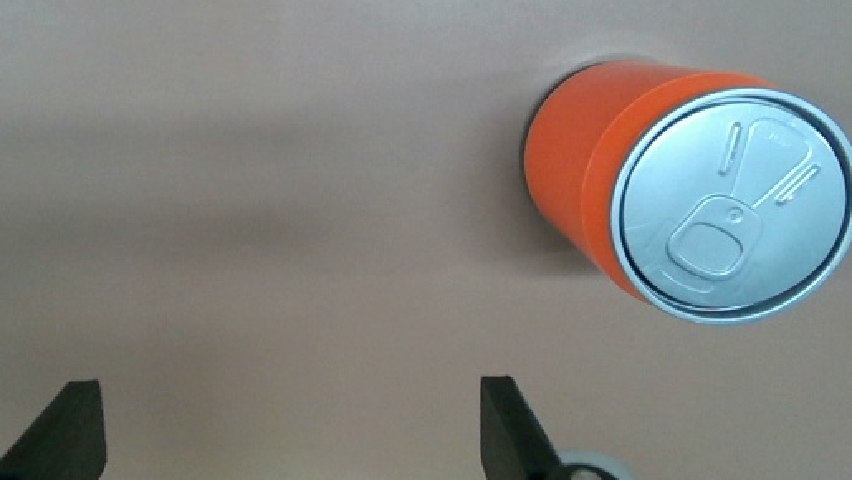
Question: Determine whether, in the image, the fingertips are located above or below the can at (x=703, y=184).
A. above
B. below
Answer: B. below

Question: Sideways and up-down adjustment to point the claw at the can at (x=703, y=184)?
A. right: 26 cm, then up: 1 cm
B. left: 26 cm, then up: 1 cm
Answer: A. right: 26 cm, then up: 1 cm

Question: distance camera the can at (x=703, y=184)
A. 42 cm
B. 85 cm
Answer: A. 42 cm

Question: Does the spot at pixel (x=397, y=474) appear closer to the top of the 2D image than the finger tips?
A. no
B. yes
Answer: A. no

